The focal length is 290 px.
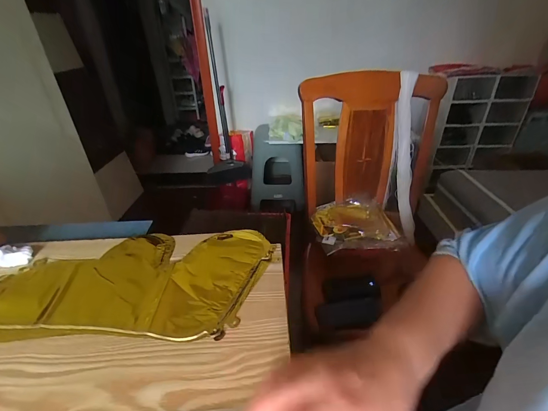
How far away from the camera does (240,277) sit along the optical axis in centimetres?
45.3

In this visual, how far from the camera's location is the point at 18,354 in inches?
14.26

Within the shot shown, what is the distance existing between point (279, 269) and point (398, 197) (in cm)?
76.6

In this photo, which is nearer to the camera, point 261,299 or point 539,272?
point 539,272

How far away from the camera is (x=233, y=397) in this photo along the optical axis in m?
0.310

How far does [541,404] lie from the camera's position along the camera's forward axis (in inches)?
6.51

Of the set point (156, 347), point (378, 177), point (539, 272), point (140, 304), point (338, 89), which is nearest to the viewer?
point (539, 272)

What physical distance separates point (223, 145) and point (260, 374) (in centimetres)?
206.3

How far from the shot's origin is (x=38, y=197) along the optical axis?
4.635ft

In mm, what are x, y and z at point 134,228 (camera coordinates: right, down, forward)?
(-301, 51, 621)

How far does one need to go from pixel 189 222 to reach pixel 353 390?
86.7cm

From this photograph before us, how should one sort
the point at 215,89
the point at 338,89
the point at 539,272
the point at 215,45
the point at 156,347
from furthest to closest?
the point at 215,89 > the point at 215,45 > the point at 338,89 > the point at 156,347 > the point at 539,272

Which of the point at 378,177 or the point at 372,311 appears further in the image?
the point at 378,177

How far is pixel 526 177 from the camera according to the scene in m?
1.825

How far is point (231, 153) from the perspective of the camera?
2.147m

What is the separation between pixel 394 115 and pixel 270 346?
93.8cm

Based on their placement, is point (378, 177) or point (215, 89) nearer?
point (378, 177)

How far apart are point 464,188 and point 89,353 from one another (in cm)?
162.0

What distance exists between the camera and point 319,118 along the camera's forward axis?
7.081 ft

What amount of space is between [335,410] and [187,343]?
22.7cm

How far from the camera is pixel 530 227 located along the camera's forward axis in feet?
0.847

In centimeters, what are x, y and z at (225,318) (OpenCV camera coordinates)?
(-6.7, 15.5, 39.4)

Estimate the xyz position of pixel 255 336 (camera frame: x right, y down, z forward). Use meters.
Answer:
(-0.023, 0.170, 0.372)
